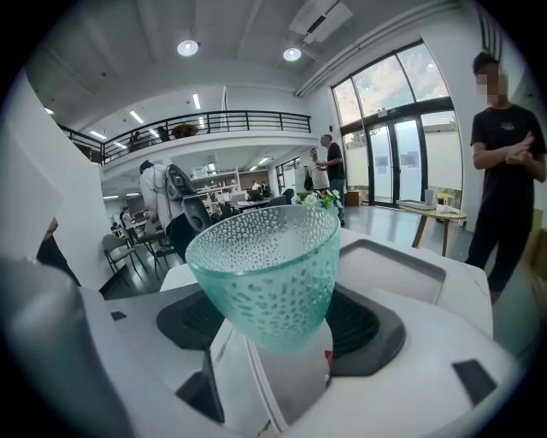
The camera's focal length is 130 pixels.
the tray @ (389, 250) depth value: 0.9 feet.
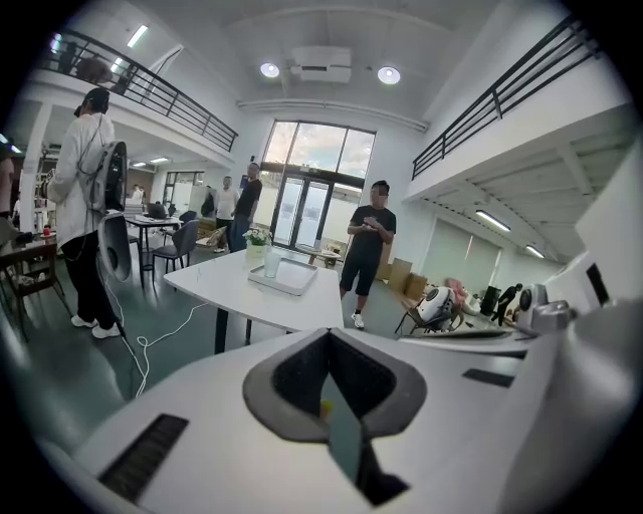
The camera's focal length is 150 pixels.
the cup @ (270, 262) depth value: 2.2 feet.
